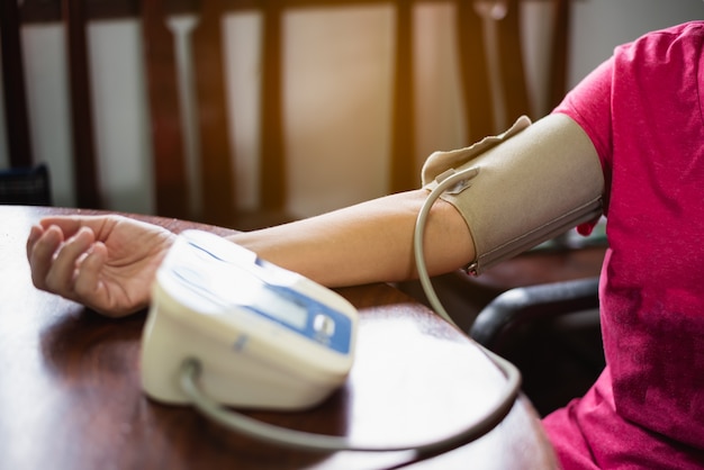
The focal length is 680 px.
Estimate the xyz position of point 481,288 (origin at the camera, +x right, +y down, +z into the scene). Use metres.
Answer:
(0.34, 0.14, 1.76)

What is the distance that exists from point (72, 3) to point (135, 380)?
4.91 feet

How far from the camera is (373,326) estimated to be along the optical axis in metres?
0.61

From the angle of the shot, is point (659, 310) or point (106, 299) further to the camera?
point (659, 310)

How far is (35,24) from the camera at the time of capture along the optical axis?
5.82ft

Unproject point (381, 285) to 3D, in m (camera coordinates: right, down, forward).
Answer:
(0.03, 0.05, 0.71)

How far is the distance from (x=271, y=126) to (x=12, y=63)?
688 mm

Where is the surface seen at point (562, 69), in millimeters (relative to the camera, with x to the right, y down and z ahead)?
(685, -539, 2211)

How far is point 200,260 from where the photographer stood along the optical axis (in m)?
0.53

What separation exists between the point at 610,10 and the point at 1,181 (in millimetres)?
1884

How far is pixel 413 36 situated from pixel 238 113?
0.57 metres

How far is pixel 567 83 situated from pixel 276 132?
1000 mm

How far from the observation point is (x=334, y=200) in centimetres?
215

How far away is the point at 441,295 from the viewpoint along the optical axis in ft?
6.79

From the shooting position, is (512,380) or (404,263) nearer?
(512,380)

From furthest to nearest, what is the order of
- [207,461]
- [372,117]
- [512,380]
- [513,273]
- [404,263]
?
[372,117]
[513,273]
[404,263]
[512,380]
[207,461]

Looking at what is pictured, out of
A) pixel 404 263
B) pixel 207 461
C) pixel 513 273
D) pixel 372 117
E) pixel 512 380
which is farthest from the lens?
pixel 372 117

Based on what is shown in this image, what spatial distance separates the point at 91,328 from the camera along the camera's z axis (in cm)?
59

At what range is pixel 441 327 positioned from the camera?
0.61 metres

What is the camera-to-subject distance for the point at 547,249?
6.31ft

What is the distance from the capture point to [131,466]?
0.42 metres

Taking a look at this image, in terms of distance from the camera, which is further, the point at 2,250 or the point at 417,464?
the point at 2,250

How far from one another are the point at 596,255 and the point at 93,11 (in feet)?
4.97
